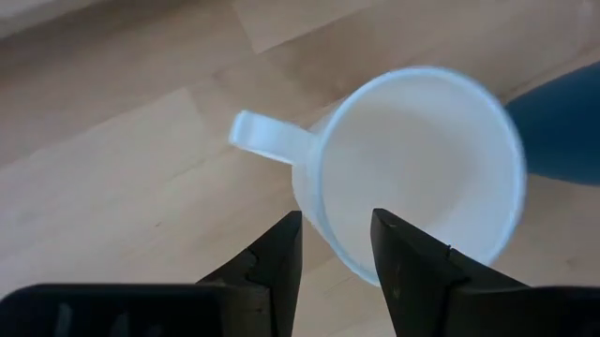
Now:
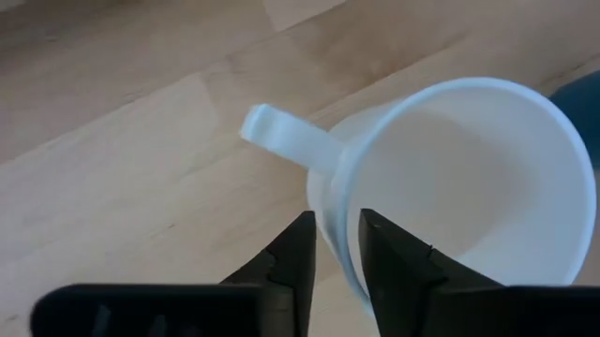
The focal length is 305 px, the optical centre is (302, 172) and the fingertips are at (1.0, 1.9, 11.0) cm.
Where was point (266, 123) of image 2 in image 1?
[247, 126]
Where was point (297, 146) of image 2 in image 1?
[275, 143]
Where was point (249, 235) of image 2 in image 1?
[235, 231]
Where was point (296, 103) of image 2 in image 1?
[274, 113]
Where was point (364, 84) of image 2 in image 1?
[333, 98]
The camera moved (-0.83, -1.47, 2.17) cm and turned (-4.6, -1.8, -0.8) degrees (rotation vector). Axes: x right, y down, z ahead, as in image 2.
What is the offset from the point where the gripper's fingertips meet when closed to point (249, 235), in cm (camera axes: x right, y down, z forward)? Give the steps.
Same point in image 1: (235, 231)
Lens distortion: small
With the camera's turn undone = (235, 231) rotated by (4.6, 1.8, 0.8) degrees = (245, 205)
Parallax in y = 205 - 235 = -30 px
Pixels from centre = 205 - 172 = 33 px
Depth = (focal length * move down - pixels from centre * move ahead) / parallax = (305 * (-1.47) - 33 * 2.17) / (-30) = (-448.35 - 71.61) / (-30) = -519.96 / (-30) = 17.3 cm
Right of the camera = (x - centre x) * depth / focal length = (249 - 302) * 17.3 / 305 = -3.0 cm
Down from the camera = (y - centre y) * depth / focal length = (235 - 172) * 17.3 / 305 = 3.6 cm
From the fingertips = (right, down, depth) - fingertips = (-3.0, 3.6, 17.3) - (1.0, 1.9, 11.0) = (-4.0, 1.7, 6.3) cm
Between the fingers? no
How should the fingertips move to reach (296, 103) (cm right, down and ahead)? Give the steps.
Same point in image 1: (274, 113)
Lens distortion: small
With the camera's turn undone = (274, 113) rotated by (4.6, 1.8, 0.8) degrees = (284, 87)
Parallax in y = 87 - 103 = -16 px
Pixels from centre = 87 - 172 = -85 px
Depth = (focal length * move down - pixels from centre * move ahead) / parallax = (305 * (-1.47) - (-85) * 2.17) / (-16) = (-448.35 - (-184.45)) / (-16) = -263.9 / (-16) = 16.5 cm
Right of the camera = (x - centre x) * depth / focal length = (296 - 302) * 16.5 / 305 = -0.3 cm
Down from the camera = (y - centre y) * depth / focal length = (103 - 172) * 16.5 / 305 = -3.7 cm
From the fingertips = (right, down, depth) - fingertips = (-0.3, -3.7, 16.5) - (1.0, 1.9, 11.0) = (-1.3, -5.6, 5.5) cm
Between the fingers? no
